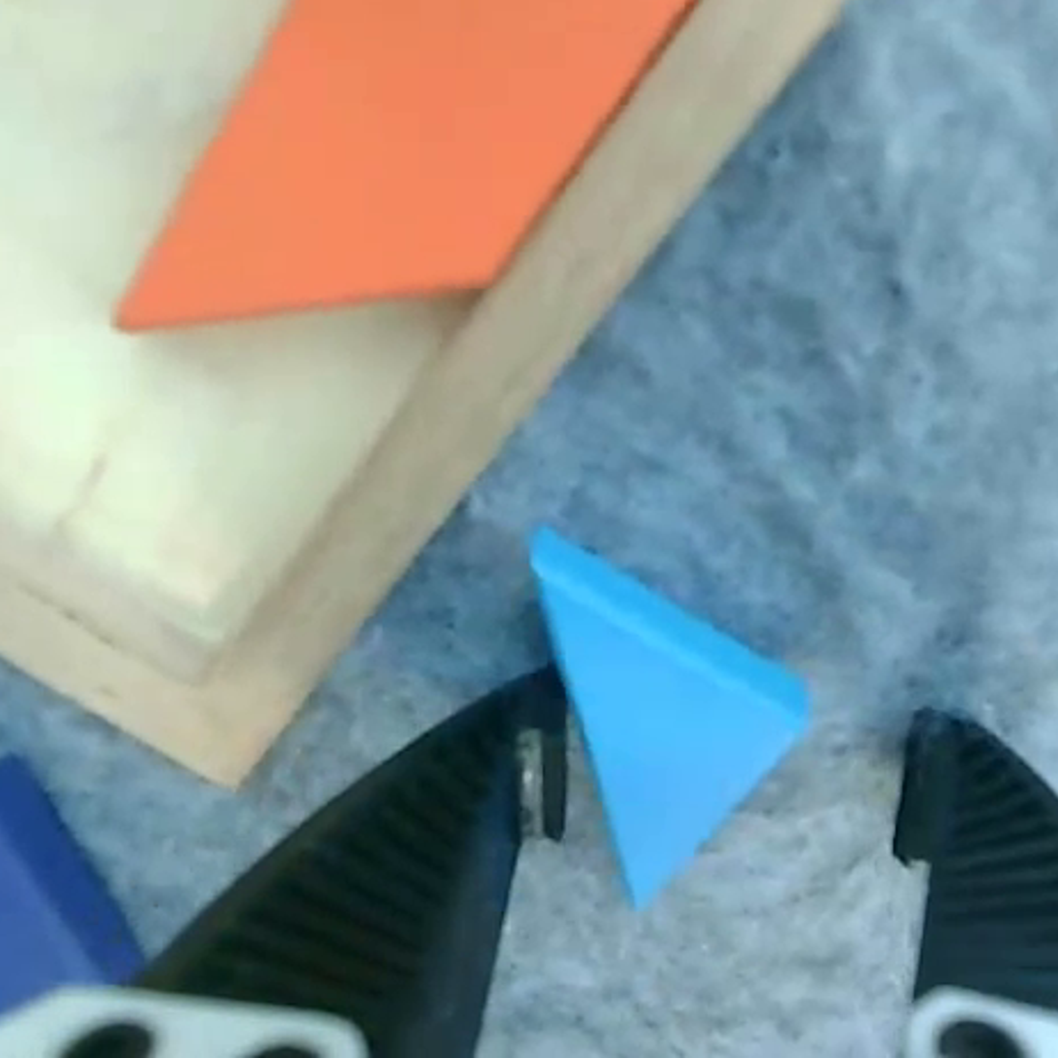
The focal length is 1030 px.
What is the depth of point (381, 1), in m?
0.080
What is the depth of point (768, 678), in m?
0.107
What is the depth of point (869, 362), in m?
0.099
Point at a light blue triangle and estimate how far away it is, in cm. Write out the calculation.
Location: (665, 711)
Opposite edges: (580, 719), (768, 659)
Apparent size = sqrt((768 - 580)**2 + (719 - 659)**2) = 197 px
True size ~ 2.1 cm
Depth = focal length * true size / apparent size = 1030 * 2.1 / 197 = 11.0 cm
